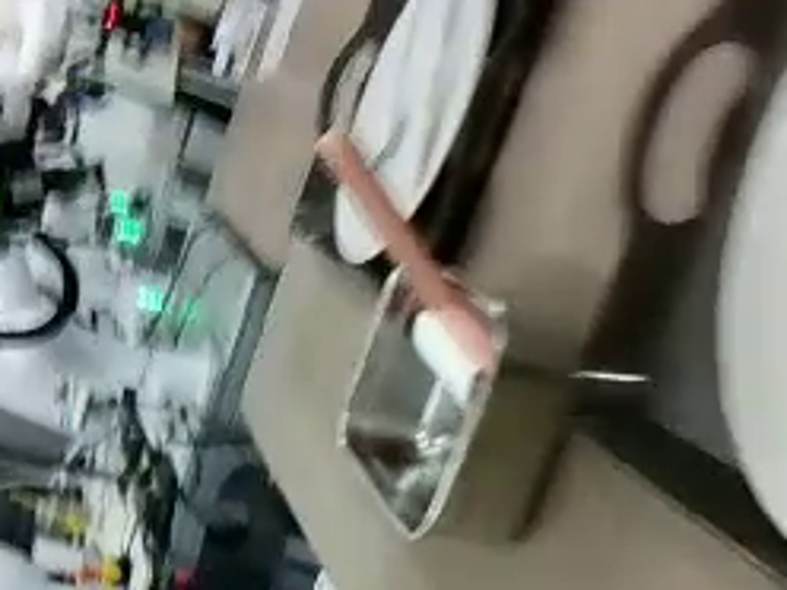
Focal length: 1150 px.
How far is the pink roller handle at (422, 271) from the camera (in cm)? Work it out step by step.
Physical size ≈ 14.1 cm
Opposite edges: (325, 138), (494, 368)
Size in pixels = √((494 - 325)² + (368 - 138)²) = 285 px
Distance = focal length · physical size / size in pixels = 1150 · 14.1 / 285 = 56.9 cm
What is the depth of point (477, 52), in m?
0.750
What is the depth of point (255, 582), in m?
2.356
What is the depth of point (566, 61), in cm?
66.9
